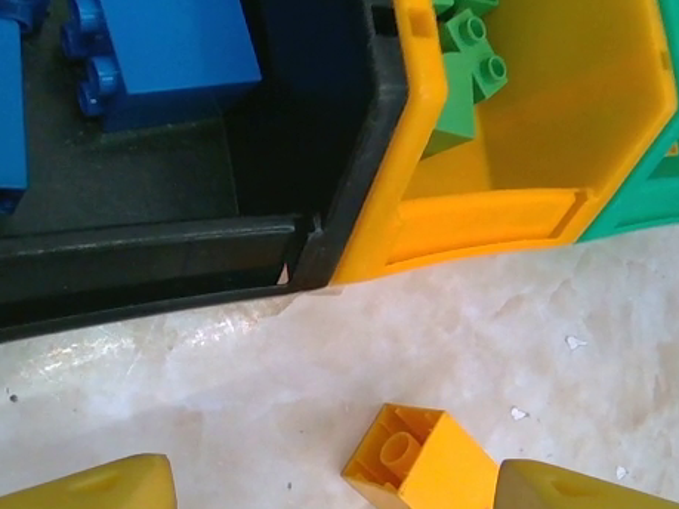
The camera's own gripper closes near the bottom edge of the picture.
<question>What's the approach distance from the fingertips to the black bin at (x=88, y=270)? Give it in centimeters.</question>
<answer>4.6 cm</answer>
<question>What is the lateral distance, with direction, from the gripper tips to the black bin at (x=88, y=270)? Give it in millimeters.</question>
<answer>55 mm to the left</answer>
